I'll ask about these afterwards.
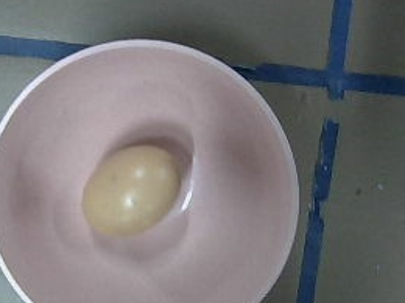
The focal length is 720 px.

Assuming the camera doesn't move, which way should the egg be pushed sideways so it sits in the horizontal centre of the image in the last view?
Right
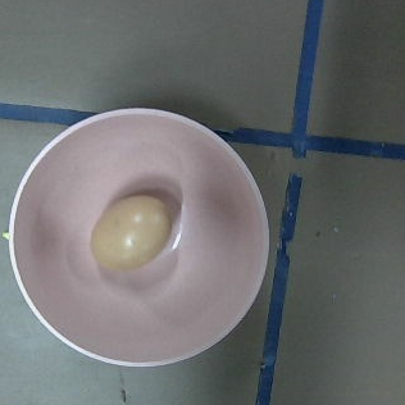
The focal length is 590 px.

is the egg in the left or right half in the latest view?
Left
